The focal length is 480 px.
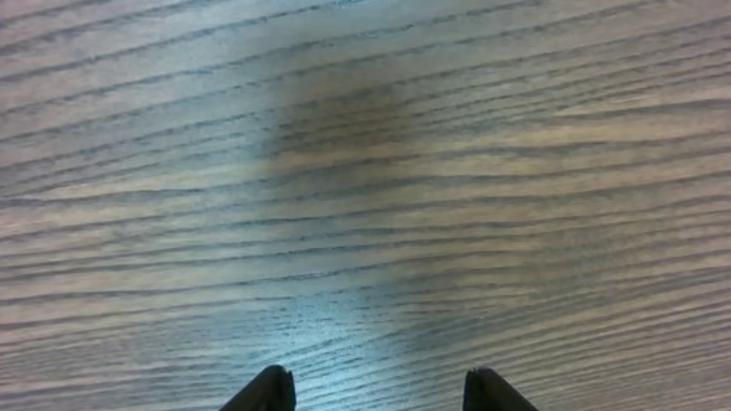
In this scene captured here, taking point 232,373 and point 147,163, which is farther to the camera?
point 232,373

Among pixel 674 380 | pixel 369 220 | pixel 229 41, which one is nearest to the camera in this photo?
pixel 229 41

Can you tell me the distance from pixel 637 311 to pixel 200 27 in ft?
0.63

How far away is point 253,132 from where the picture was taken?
157 mm

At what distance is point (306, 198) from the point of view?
0.17 m

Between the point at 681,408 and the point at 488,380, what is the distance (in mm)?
182

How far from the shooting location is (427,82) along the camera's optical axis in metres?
0.16

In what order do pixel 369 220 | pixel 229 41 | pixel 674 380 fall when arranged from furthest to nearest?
pixel 674 380 → pixel 369 220 → pixel 229 41

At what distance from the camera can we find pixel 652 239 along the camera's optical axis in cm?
17.9

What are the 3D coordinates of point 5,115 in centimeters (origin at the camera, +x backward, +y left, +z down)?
(-15.1, 11.2, -2.8)

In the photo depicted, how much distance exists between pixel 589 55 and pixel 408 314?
111 mm

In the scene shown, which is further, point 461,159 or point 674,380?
point 674,380

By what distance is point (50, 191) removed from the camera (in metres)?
0.16

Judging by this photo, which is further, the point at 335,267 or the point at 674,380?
the point at 674,380

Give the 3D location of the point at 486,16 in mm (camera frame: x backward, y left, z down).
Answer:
(-151, -39, -60)

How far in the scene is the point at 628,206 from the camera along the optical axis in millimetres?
174

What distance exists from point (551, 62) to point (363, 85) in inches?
2.47

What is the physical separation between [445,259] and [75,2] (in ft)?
0.47

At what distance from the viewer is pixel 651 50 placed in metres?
0.16

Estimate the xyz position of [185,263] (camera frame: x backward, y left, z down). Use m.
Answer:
(-0.169, 0.063, 0.021)

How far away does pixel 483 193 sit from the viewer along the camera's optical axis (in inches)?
6.64

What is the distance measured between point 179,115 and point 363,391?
0.12 meters

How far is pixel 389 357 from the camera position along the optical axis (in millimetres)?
186
